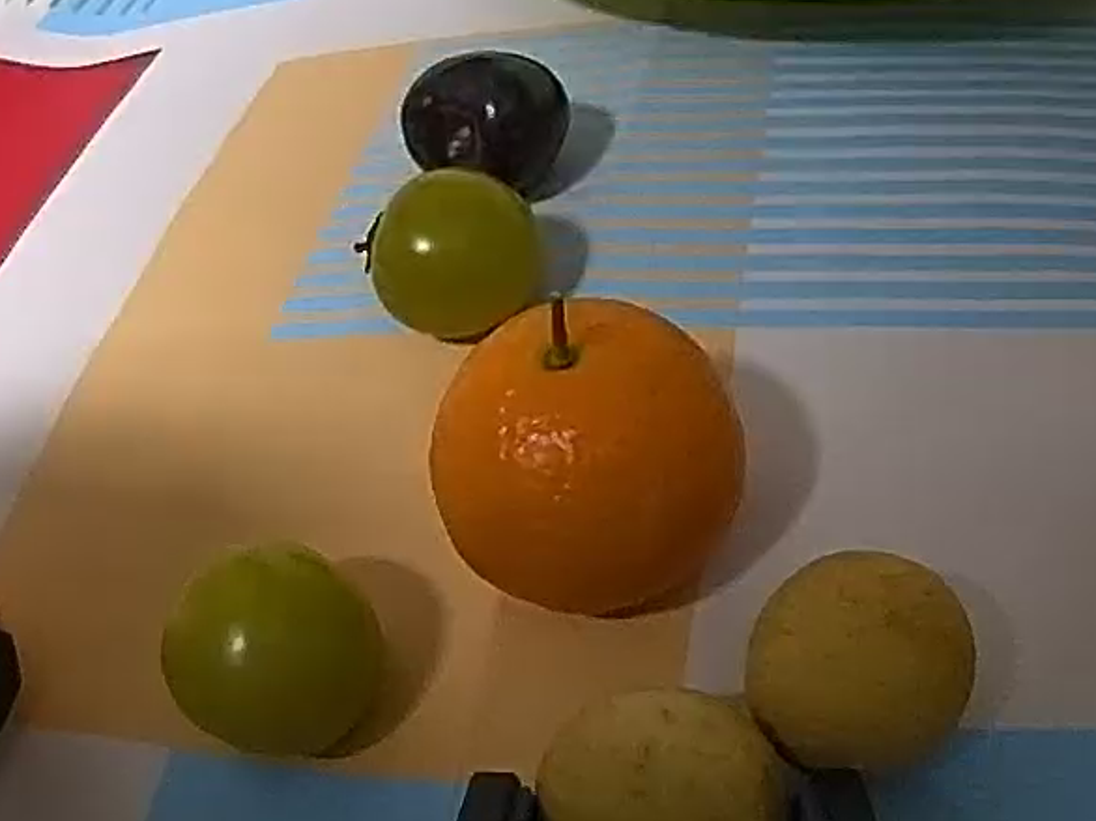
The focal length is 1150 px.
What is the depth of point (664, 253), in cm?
19.4
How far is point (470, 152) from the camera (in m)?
0.198
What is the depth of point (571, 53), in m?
0.240
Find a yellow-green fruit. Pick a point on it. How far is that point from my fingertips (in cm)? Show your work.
Where the fingertips would meet: pixel (672, 813), depth ≈ 12.9 cm
Yellow-green fruit: pixel (661, 792), depth ≈ 10.9 cm
Forward = object depth - fingertip depth = 10.9 - 12.9 = -2.0 cm
Right of the fingertips ≈ -0.1 cm
Down from the fingertips ≈ -0.8 cm
Distance = √(forward² + right² + down²) = √((-2.0)² + (-0.1)² + (-0.8)²) = 2.2 cm
